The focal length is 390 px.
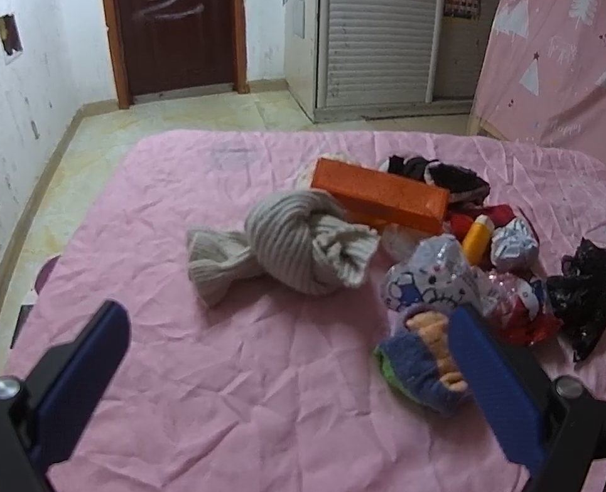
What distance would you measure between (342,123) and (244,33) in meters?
0.90

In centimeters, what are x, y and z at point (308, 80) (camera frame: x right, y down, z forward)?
(3.4, -93.4, 205.6)

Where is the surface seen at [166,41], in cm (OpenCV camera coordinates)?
(-88.3, -130.2, 213.2)

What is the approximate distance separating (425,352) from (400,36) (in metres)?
2.17

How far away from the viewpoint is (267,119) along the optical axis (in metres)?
2.17

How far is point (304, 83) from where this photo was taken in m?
2.12

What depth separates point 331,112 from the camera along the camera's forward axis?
212.9 cm

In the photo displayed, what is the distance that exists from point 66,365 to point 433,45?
7.887 ft

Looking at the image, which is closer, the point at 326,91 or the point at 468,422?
the point at 468,422

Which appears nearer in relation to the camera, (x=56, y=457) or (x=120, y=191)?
(x=56, y=457)

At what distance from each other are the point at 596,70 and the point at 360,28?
124.5 centimetres

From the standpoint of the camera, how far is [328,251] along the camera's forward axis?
0.21m

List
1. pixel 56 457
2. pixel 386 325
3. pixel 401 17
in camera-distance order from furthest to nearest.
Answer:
pixel 401 17 > pixel 386 325 > pixel 56 457

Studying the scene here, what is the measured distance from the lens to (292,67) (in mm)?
2252

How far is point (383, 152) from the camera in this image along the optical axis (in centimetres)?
37.4

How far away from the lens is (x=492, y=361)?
8.6cm

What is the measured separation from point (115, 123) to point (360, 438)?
2.43 metres

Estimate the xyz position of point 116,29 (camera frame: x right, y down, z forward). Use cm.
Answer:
(-116.7, -132.9, 193.3)

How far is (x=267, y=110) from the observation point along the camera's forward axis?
227.1 cm

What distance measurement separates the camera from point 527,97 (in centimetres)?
138.1

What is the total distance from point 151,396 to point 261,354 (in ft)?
0.21

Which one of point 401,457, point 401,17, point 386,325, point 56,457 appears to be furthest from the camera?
point 401,17

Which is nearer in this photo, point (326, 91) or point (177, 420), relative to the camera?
point (177, 420)
